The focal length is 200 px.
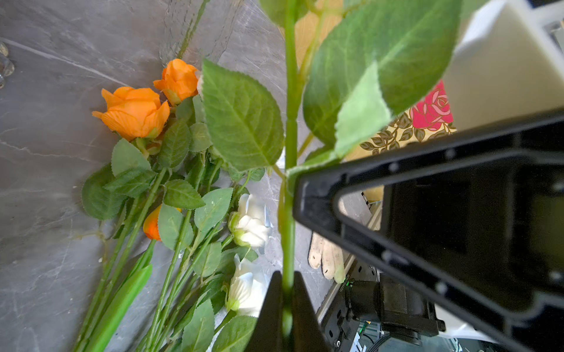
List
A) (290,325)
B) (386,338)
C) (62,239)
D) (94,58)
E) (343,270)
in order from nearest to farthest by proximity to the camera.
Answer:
(290,325) < (62,239) < (94,58) < (386,338) < (343,270)

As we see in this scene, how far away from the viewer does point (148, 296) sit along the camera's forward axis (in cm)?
21.4

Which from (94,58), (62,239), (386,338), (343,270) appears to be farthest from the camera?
(343,270)

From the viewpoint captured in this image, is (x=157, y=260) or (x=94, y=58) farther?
(x=94, y=58)

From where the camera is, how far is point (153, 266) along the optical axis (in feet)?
0.74

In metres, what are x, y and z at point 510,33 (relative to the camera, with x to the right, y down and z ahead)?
(0.092, -0.052, 0.079)

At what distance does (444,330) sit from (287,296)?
321mm

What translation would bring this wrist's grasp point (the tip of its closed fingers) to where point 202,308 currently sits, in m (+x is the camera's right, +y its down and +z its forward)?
(-0.091, 0.094, 0.126)

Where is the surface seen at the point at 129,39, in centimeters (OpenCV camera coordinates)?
(-22.7, -18.1, 28.8)

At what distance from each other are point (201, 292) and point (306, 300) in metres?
0.22

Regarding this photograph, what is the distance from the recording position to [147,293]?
0.21 m

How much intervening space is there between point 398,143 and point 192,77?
518mm

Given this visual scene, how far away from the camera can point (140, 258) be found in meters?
0.21

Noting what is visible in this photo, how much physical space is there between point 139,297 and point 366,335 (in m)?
0.37

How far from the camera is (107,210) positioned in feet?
0.68

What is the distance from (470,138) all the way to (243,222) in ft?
0.77

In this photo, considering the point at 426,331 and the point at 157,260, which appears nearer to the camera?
the point at 157,260

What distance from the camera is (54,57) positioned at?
22.7 centimetres

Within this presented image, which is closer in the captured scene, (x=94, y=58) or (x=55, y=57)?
(x=55, y=57)

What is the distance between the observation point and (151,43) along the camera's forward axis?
308 millimetres

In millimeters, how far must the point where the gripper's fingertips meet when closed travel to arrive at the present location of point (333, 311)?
327

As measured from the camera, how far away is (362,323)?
0.36m

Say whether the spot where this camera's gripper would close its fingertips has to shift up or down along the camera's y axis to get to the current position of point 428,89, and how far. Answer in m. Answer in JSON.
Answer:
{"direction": "up", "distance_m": 0.072}

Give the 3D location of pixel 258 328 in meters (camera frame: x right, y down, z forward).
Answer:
(-0.008, 0.047, 0.063)

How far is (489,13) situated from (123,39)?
392 mm

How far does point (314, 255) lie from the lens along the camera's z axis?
1.221ft

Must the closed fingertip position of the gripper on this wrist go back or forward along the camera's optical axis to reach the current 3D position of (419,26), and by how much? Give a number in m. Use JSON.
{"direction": "back", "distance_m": 0.044}
